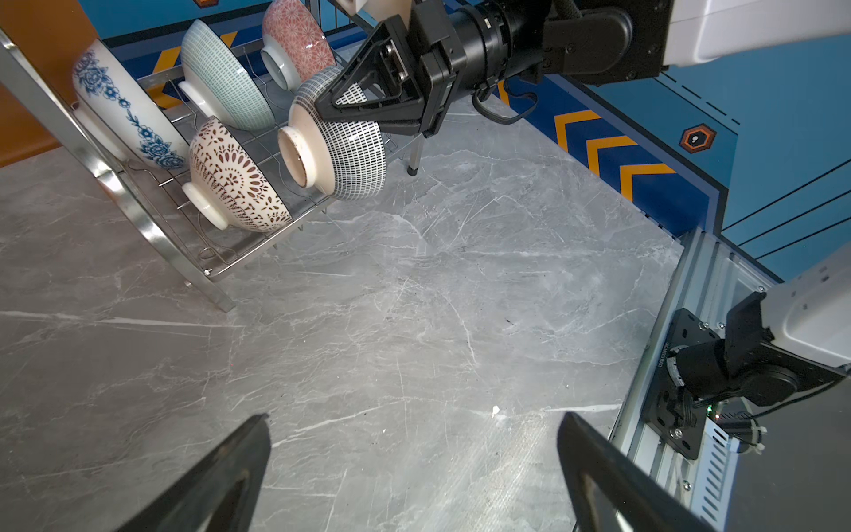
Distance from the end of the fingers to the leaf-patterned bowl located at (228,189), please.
Approximately 9.9 in.
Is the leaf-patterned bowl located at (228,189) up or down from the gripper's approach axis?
Up.
